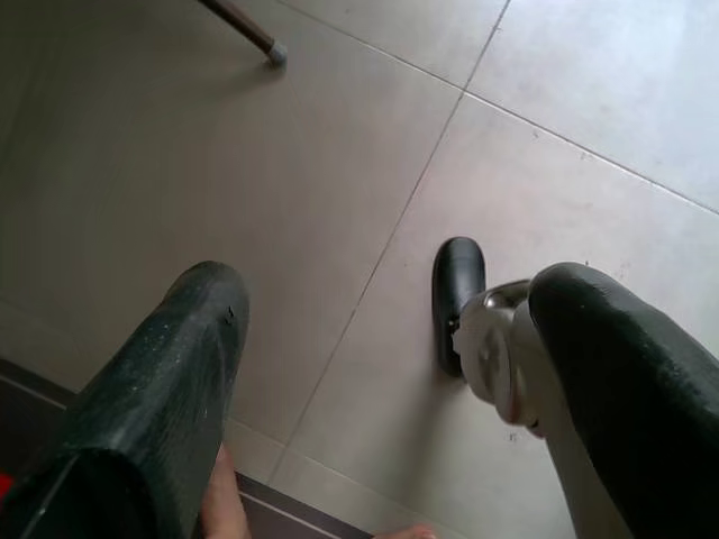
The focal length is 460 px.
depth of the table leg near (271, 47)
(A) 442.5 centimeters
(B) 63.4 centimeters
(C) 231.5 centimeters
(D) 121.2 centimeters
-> (B)
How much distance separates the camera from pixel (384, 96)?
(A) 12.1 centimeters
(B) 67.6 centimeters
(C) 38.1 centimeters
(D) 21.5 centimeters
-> (B)
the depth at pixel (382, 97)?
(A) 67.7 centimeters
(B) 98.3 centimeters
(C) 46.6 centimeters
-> (A)
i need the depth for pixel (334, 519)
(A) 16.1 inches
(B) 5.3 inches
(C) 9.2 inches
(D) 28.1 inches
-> (D)
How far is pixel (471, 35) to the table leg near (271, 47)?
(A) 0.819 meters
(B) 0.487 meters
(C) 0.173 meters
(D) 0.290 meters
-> (D)
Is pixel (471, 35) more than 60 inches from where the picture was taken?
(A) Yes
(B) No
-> (B)
